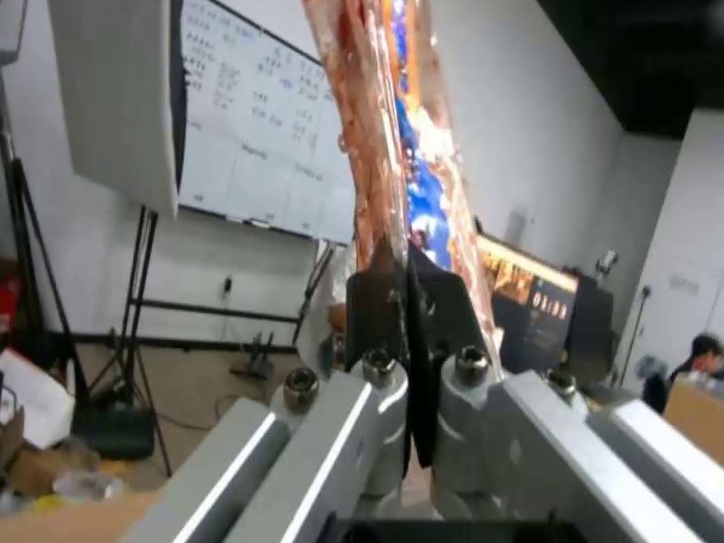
camera distance: point <159, 287> less than point <713, 156>? Return JSON.
Answer:
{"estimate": true}
Who is nearer to the camera, point <711, 309> or point <147, 43>? Return JSON.
Answer:
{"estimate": "point <147, 43>"}
Which one is deeper in the image, point <257, 220> or point <200, 84>? Return JSON.
Answer:
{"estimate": "point <257, 220>"}
